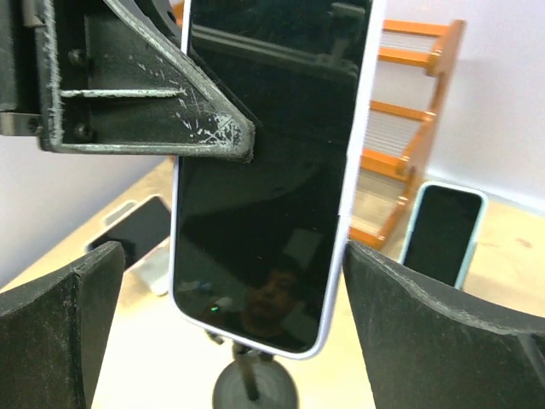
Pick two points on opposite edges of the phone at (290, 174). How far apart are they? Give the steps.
Real size ≈ 7.5 cm
Edge pixels: (175, 162), (356, 181)
Size in the image = sqrt((356 - 175)^2 + (181 - 162)^2) = 182 px
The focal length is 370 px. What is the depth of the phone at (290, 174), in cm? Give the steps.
Depth = focal length * real size / size in the image = 370 * 7.5 / 182 = 15.2 cm
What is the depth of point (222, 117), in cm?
13.8
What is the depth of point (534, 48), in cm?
49.0
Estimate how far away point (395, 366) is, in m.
0.101
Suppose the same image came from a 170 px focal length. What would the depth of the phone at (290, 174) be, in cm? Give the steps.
Depth = focal length * real size / size in the image = 170 * 7.5 / 182 = 7.0 cm
